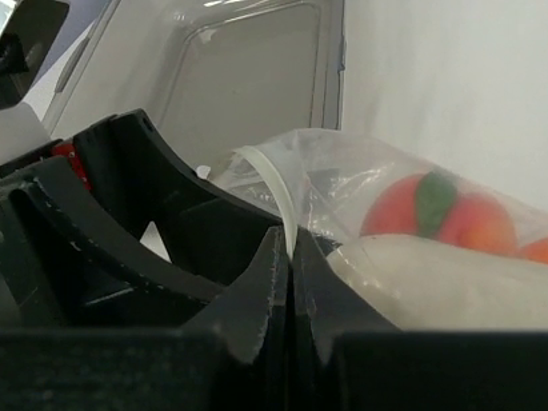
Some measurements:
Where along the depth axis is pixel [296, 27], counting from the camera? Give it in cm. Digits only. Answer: 61.4
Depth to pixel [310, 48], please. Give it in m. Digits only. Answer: 0.581
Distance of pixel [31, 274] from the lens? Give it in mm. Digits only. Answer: 144
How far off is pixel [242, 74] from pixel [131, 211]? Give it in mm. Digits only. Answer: 409
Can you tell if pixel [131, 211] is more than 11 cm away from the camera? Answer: Yes.
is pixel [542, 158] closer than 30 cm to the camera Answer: No.
